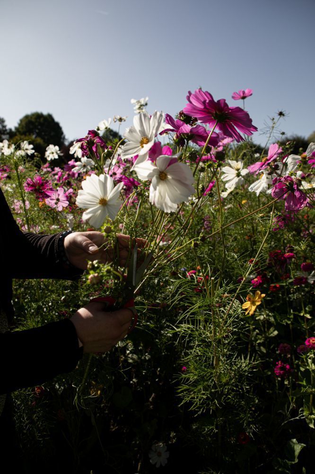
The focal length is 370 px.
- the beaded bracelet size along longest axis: 2.6 in
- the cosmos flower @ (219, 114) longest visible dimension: 4.1 in
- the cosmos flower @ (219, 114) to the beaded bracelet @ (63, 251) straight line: 14.4 in
